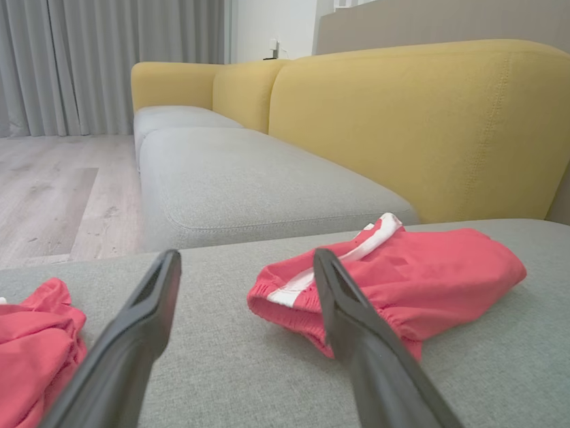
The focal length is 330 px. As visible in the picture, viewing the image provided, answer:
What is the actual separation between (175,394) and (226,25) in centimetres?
364.5

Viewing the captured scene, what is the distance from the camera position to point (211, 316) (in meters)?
0.274

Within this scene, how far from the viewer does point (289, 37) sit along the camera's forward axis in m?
2.069

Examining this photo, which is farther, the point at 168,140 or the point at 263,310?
the point at 168,140

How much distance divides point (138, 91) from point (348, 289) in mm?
2837

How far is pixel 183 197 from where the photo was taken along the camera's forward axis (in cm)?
65.6

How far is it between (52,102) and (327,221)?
10.948ft

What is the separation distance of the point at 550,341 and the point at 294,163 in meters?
0.683

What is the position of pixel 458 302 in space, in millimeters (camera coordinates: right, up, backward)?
(135, -69, -269)

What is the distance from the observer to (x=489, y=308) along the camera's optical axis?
1.056ft

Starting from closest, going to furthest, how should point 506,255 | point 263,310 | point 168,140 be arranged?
point 263,310, point 506,255, point 168,140

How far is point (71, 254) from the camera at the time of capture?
3.433 feet

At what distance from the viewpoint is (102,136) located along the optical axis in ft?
9.792

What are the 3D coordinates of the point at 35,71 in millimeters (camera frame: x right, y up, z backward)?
(-2227, 1283, -2762)

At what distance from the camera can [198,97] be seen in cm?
260.6

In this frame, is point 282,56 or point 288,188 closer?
point 288,188

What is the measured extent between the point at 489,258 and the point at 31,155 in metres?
2.878

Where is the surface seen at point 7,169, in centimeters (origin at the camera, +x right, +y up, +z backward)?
(-175.7, 29.2, -191.4)

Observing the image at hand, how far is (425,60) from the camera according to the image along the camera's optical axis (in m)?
0.834

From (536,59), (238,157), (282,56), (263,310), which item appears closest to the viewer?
(263,310)

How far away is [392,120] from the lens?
88.9cm

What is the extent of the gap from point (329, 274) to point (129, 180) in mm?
1979

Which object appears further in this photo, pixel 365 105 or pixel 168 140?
pixel 168 140
